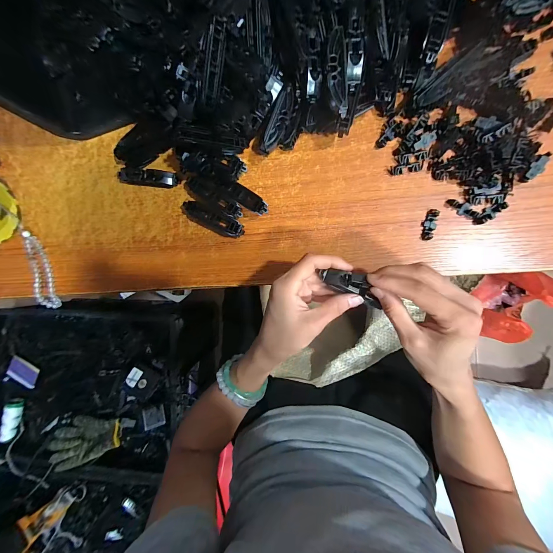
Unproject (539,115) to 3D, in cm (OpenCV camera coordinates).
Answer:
(27.6, -16.9, 28.1)

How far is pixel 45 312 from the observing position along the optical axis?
783 mm

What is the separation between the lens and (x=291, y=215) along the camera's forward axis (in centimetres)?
32.9

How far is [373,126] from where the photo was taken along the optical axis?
1.026 ft

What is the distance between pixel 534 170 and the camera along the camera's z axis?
0.920ft

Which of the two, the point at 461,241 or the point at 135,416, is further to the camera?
the point at 135,416

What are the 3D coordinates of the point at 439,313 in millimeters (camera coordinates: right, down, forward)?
(124, 28, 205)

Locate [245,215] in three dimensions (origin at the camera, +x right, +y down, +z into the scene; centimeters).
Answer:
(-3.9, -7.7, 33.8)

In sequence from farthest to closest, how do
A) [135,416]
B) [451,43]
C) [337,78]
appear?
[135,416]
[451,43]
[337,78]

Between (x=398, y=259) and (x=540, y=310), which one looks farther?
(x=540, y=310)

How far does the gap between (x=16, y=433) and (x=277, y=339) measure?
1.007 m

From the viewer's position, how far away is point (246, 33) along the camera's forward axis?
0.276m

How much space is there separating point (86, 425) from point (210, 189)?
0.800 metres

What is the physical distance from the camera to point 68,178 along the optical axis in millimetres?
370

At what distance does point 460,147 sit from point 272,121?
21.0cm

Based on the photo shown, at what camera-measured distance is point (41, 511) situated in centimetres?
69.9

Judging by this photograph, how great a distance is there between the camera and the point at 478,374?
0.876 meters

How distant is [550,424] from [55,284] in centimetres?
107.9

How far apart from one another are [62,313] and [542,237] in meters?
1.023

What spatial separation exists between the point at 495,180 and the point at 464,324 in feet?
0.605

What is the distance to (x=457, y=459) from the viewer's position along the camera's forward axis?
29.8 centimetres

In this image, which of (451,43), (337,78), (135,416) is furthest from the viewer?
(135,416)
